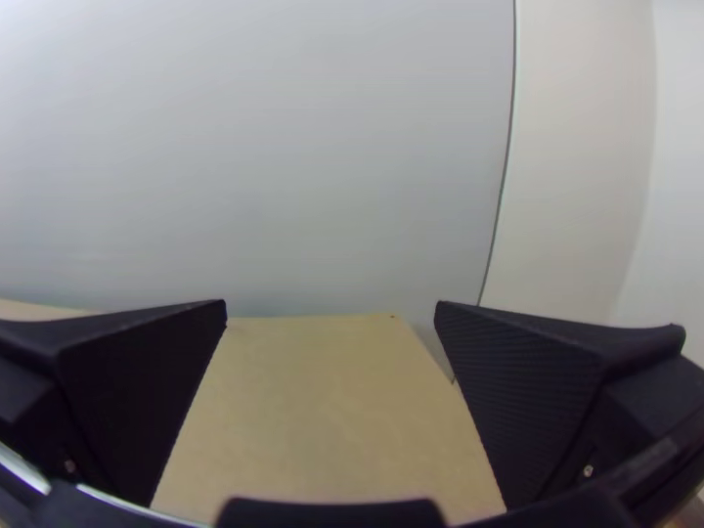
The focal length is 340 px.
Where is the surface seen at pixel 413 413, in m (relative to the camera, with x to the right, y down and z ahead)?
(0.084, 0.205, 0.422)

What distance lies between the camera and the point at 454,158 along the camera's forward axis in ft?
2.124

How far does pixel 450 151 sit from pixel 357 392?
1.600ft

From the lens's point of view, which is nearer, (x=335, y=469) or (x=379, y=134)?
(x=335, y=469)

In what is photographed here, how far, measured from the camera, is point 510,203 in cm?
72.0

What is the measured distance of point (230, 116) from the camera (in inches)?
19.37

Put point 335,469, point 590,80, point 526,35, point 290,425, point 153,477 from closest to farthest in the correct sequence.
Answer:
point 153,477 → point 335,469 → point 290,425 → point 590,80 → point 526,35

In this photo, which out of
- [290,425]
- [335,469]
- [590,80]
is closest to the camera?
[335,469]

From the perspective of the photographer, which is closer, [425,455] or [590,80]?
[425,455]

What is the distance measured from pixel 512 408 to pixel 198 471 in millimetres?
364

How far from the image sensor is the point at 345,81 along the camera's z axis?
0.521 meters

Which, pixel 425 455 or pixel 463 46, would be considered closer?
pixel 425 455

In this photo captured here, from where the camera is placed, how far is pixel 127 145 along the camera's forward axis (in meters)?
0.456

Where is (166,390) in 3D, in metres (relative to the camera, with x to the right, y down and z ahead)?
(-0.044, 0.032, 0.069)

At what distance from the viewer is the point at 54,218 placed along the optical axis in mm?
453

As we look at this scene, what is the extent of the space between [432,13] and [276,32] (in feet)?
1.015

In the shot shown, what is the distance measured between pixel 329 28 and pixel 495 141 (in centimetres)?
42.6

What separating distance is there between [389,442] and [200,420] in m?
0.234

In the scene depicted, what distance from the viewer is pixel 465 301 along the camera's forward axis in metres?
0.825

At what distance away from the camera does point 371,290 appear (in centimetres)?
71.7

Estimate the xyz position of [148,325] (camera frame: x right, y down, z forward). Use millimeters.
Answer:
(-44, 15, 63)

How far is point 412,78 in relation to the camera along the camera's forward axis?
551 millimetres

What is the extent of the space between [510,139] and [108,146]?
83.1cm
